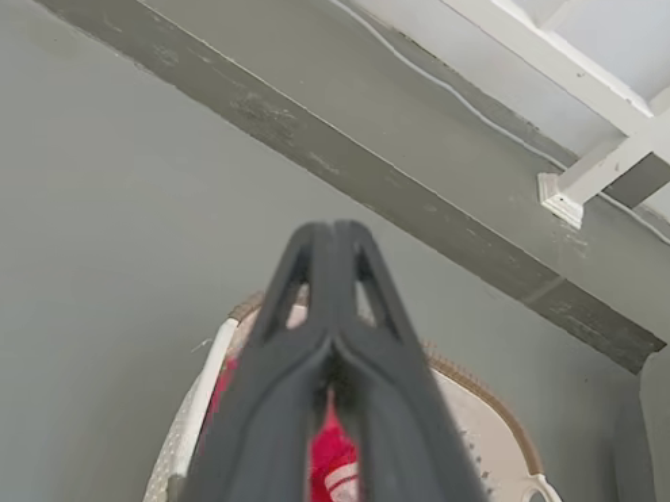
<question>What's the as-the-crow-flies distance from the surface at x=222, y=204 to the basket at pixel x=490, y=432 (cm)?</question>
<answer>~35.4 centimeters</answer>
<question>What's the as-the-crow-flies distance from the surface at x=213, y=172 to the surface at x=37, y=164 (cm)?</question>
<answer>~19.0 centimeters</answer>
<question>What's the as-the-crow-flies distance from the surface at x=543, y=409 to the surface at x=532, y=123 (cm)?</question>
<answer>~53.0 centimeters</answer>
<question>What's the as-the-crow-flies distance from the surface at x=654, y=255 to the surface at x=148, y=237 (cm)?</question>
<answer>~80.1 centimeters</answer>
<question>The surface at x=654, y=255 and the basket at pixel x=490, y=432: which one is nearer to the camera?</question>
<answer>the basket at pixel x=490, y=432</answer>
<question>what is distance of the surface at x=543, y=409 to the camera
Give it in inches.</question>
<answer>~32.0 inches</answer>
